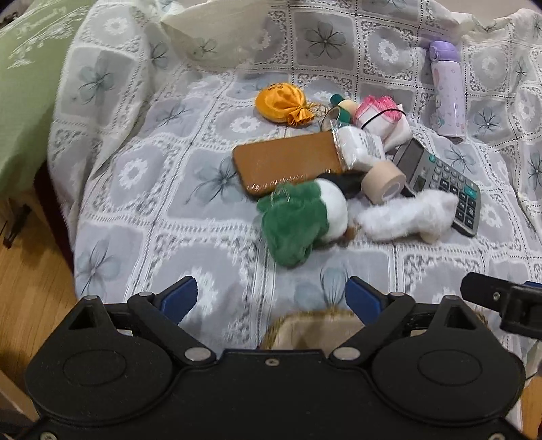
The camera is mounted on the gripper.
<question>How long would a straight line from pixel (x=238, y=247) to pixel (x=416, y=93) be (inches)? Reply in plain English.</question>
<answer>The distance is about 17.4 in.</answer>
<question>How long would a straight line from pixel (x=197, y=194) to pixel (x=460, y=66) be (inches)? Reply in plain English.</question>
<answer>The distance is about 20.2 in.</answer>
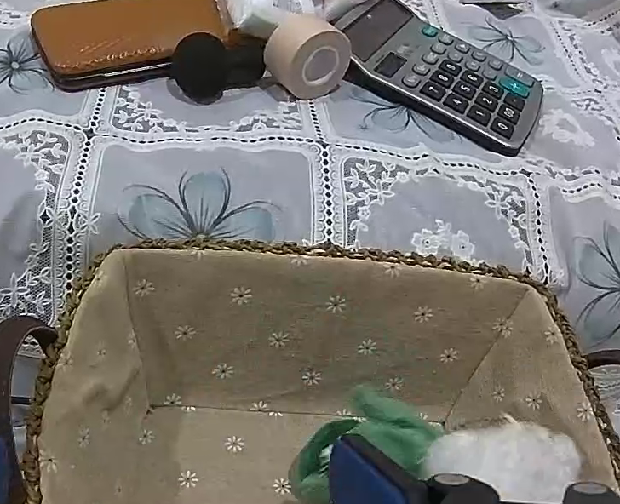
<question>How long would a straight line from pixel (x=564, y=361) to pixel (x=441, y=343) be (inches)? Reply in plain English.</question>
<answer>The distance is about 2.6 in.</answer>
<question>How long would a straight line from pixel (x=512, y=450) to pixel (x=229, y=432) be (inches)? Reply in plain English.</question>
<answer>The distance is about 5.8 in.</answer>
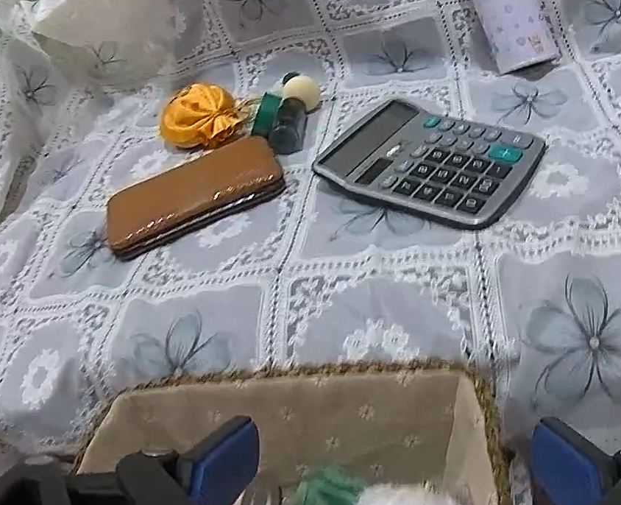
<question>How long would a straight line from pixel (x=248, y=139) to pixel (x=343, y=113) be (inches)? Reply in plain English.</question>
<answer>The distance is about 3.9 in.</answer>
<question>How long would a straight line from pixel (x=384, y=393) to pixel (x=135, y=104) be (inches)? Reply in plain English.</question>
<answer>The distance is about 21.1 in.</answer>
